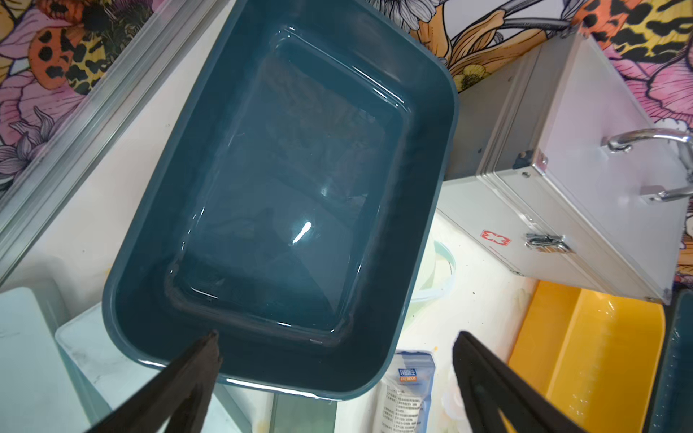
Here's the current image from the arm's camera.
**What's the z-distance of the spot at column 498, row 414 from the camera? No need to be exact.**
80mm, roughly.

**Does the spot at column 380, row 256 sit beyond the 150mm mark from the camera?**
Yes

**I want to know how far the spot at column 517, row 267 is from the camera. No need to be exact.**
Somewhere near 379mm.

